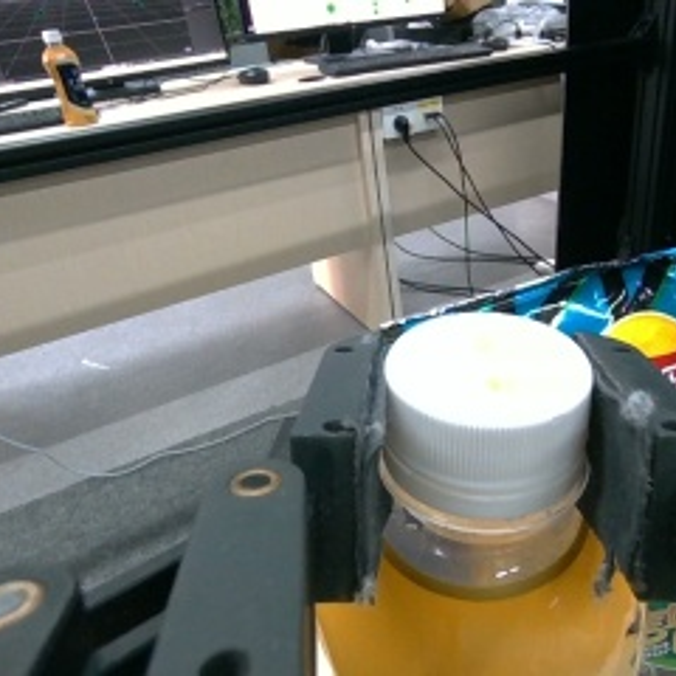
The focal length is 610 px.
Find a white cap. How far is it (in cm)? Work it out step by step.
Pixel: (488, 373)
Endpoints: (387, 415), (587, 415)
Size in the image = 587 − 387 = 200 px
Real size ≈ 2.4 cm
Distance = focal length × real size ÷ size in the image = 610 × 2.4 ÷ 200 = 7.3 cm
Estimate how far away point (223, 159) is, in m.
1.328
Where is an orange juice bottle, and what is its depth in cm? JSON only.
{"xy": [491, 606], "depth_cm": 8.0}
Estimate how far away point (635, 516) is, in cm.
7.2
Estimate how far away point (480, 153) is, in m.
1.647
